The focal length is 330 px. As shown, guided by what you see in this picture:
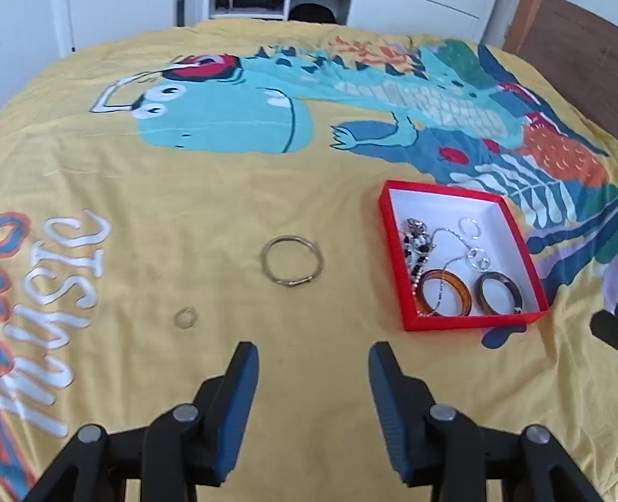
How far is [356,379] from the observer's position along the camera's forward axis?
0.30 metres

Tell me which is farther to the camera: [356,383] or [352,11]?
[352,11]

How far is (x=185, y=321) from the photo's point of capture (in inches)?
12.43

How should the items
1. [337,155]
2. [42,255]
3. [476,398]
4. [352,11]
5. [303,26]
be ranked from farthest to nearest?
[352,11] > [303,26] > [337,155] > [42,255] > [476,398]

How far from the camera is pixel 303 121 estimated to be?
56.8 centimetres

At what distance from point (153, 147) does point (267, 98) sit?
25.7cm

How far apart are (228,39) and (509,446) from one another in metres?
1.07

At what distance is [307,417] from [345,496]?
0.271ft

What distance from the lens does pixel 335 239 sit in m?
0.41

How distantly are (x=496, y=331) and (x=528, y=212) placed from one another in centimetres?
27.4

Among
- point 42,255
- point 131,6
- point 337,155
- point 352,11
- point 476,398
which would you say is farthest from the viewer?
point 131,6

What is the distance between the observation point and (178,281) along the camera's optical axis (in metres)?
0.34

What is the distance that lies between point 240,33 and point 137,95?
1.579ft

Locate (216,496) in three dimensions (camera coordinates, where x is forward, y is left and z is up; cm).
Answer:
(21.4, 7.9, -20.5)

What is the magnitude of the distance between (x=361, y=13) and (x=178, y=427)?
65.89 inches

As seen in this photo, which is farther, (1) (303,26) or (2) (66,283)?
(1) (303,26)

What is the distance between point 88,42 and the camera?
1.50 metres

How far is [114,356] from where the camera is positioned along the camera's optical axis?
0.28 m

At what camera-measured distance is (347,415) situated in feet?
0.91

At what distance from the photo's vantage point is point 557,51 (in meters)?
0.87

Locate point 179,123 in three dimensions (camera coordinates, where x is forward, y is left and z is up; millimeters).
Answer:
(526, 228, 227)

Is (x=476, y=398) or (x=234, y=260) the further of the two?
(x=234, y=260)

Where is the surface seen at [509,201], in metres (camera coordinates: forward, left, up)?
(0.498, -0.347, 0.090)
